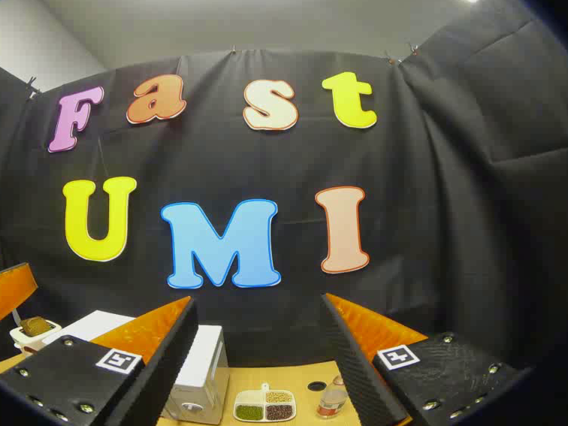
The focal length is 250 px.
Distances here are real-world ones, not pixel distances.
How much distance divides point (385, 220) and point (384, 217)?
0.013m

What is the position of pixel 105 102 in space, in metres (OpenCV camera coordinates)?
(-0.667, -0.472, 0.628)

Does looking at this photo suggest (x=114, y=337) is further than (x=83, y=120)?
No

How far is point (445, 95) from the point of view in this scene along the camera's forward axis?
0.661m

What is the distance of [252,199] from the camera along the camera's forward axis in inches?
28.44

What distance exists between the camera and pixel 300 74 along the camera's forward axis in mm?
811

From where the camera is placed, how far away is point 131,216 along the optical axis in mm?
636

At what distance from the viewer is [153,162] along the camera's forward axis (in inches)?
25.98

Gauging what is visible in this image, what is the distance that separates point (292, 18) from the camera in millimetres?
1348

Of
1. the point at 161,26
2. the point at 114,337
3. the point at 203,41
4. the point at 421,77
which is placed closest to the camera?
the point at 114,337

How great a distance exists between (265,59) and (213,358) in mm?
1159

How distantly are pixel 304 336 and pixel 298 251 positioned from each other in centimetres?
33.0

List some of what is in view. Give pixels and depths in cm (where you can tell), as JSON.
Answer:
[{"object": "small jar", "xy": [330, 400]}, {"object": "microwave", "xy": [203, 374], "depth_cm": 34.7}]

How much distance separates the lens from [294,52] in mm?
828

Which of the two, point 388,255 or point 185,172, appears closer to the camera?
point 185,172

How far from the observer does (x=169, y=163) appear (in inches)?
26.69

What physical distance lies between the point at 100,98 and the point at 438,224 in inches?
55.14

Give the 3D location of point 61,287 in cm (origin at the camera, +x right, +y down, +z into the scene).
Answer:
(-76.8, 32.5, 52.9)
